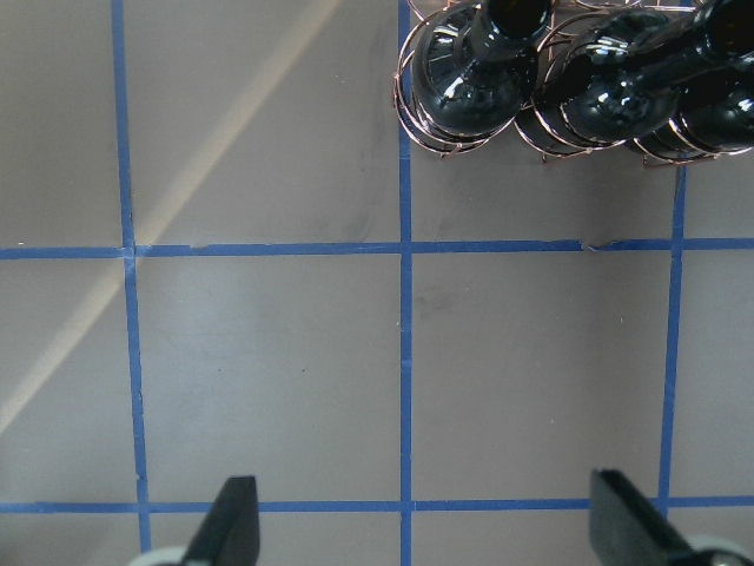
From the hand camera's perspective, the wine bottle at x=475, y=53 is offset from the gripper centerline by 0.161 m up.
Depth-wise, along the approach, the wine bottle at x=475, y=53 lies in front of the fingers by 0.125 m.
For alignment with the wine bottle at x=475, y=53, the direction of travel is right.
